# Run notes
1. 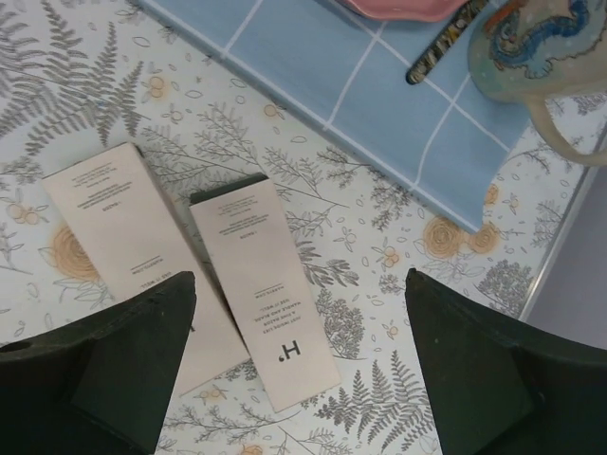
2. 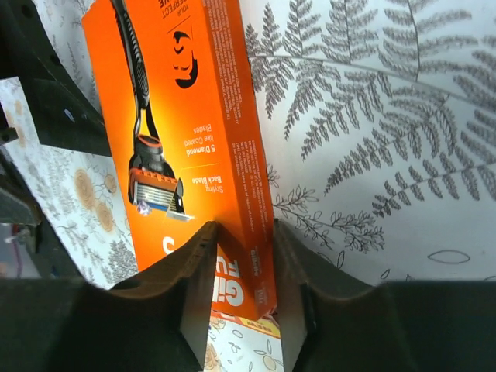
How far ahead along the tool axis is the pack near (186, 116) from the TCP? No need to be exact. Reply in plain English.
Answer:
Still 4 centimetres.
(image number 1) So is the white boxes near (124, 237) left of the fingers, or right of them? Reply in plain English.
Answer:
Going by the photo, left.
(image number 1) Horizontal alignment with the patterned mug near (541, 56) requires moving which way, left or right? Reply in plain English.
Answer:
Right, no doubt.
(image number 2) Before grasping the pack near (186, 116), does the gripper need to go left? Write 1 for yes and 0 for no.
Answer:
1
